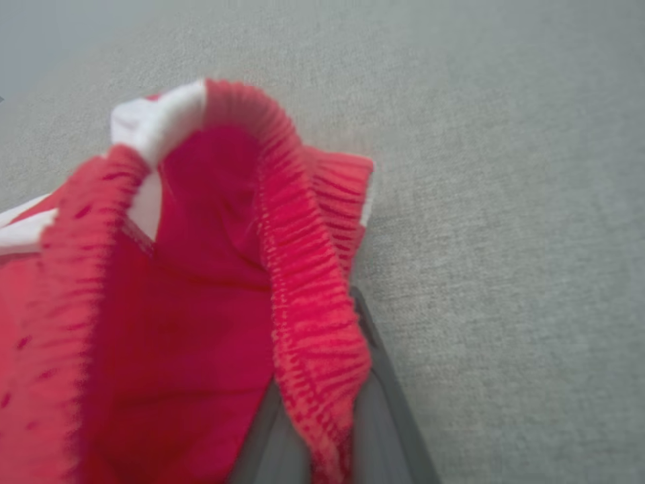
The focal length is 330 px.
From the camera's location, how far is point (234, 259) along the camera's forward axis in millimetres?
108

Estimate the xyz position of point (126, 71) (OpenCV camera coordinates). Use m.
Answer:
(-0.137, -0.119, 0.242)

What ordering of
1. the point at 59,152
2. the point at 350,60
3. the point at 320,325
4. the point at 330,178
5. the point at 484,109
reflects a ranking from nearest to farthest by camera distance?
1. the point at 320,325
2. the point at 330,178
3. the point at 484,109
4. the point at 350,60
5. the point at 59,152

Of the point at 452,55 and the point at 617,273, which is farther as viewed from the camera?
the point at 452,55

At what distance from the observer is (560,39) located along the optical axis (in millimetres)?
124

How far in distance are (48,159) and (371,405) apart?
0.254 metres

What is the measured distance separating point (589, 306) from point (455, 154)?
6.1cm

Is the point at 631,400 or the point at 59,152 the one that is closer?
the point at 631,400

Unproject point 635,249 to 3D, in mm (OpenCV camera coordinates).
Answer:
(83, 2, 84)

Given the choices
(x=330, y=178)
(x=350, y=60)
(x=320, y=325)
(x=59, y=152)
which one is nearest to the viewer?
(x=320, y=325)

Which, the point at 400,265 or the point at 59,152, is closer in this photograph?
the point at 400,265

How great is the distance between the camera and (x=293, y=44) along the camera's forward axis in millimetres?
178

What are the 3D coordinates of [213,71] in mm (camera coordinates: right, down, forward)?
(-60, -94, 191)

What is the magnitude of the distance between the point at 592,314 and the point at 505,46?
0.106m

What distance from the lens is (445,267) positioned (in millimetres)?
98

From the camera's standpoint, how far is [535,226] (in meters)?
0.095

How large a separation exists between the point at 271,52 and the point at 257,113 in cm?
12.9

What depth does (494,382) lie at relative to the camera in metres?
0.082

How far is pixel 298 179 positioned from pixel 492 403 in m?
0.074

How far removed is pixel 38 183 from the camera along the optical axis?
203mm

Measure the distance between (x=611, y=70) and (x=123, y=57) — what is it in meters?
0.299

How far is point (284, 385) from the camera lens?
63 millimetres

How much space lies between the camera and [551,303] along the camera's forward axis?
85 millimetres
